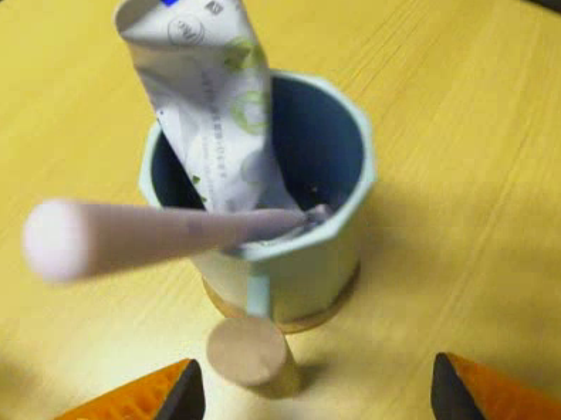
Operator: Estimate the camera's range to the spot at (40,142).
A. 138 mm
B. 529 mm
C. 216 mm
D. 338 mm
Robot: D
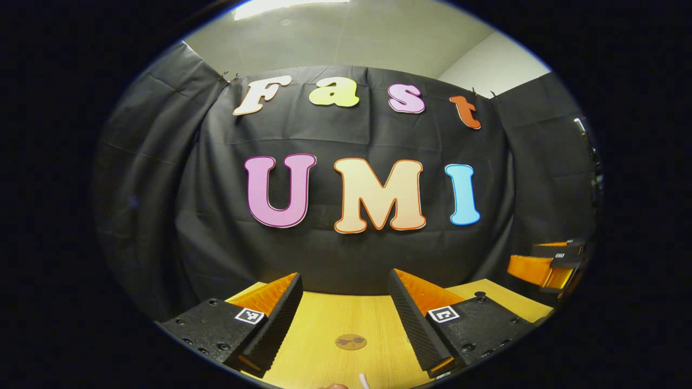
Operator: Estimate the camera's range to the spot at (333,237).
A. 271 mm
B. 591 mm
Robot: B
